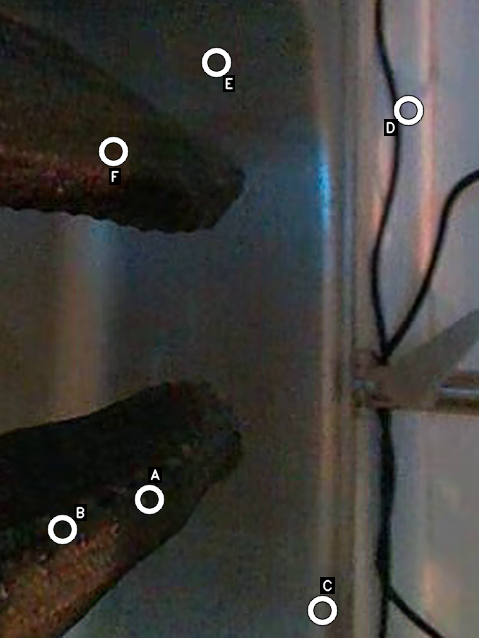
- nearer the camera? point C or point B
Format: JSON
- {"value": "point B"}
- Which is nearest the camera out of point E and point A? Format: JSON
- {"value": "point A"}
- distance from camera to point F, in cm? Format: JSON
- {"value_cm": 6.9}
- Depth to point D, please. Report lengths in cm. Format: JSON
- {"value_cm": 43.3}
